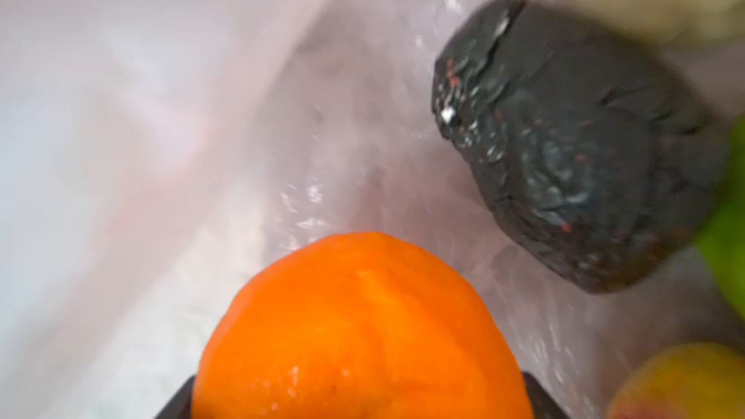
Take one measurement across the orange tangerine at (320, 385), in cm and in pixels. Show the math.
Physical size ≈ 6.0 cm
Opposite edges: (195, 385), (524, 385)
Size in pixels = 524 - 195 = 329 px
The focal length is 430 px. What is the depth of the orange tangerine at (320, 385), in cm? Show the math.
Depth = focal length · physical size / size in pixels = 430 · 6.0 / 329 = 7.8 cm
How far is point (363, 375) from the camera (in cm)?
7.2
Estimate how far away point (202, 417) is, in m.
0.075
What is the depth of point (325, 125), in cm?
15.8
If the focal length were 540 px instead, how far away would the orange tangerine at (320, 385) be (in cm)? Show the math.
Depth = focal length · physical size / size in pixels = 540 · 6.0 / 329 = 9.8 cm
